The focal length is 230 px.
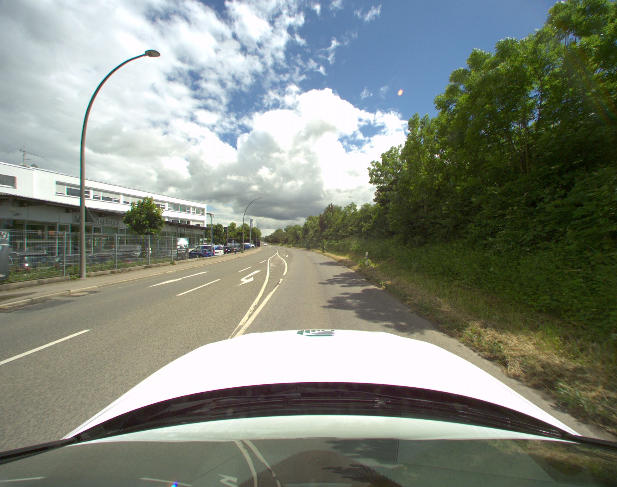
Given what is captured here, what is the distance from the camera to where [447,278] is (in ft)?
23.1

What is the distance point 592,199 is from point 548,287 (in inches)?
82.0

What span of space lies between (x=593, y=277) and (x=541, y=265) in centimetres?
103

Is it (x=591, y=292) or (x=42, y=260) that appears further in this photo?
(x=42, y=260)

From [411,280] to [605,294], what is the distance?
16.4 feet

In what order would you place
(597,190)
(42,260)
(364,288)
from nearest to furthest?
(597,190)
(364,288)
(42,260)

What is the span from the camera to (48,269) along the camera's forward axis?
30.8ft

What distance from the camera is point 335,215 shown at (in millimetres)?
44261

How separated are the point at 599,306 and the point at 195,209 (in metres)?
58.5

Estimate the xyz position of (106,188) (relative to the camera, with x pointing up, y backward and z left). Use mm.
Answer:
(8203, -36018, 32113)

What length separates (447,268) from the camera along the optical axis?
287 inches

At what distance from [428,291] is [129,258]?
15.3 m

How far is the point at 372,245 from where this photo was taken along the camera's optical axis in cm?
1773

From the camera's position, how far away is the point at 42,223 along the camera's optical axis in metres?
23.7

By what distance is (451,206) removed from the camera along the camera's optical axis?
8428mm

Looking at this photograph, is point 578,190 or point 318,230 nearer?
point 578,190

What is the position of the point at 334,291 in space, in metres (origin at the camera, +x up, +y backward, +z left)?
(-1.55, -7.41, -0.71)

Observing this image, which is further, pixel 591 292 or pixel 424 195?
pixel 424 195

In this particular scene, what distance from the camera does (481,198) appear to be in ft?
22.9

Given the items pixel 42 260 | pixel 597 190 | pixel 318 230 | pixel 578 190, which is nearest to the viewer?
pixel 597 190

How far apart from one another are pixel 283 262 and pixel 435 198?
40.4 ft

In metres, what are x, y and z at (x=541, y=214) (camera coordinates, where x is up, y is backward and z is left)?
(0.61, -5.17, -5.13)

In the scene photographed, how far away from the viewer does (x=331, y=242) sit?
34.2 metres
